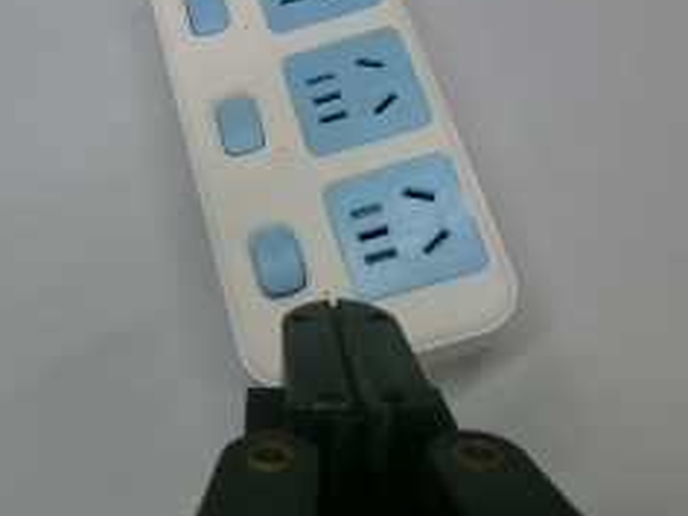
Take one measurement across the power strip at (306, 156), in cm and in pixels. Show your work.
Physical span ≈ 6.9 cm
Opposite edges: (200, 183), (449, 121)
Span in pixels = √((449 - 200)² + (183 - 121)²) = 257 px
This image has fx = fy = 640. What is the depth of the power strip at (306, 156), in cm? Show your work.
Depth = focal length × physical span / span in pixels = 640 × 6.9 / 257 = 17.2 cm
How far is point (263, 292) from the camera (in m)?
0.161
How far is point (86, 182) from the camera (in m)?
0.210
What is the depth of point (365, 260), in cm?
16.0
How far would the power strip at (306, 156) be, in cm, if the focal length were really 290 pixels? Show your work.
Depth = focal length × physical span / span in pixels = 290 × 6.9 / 257 = 7.8 cm
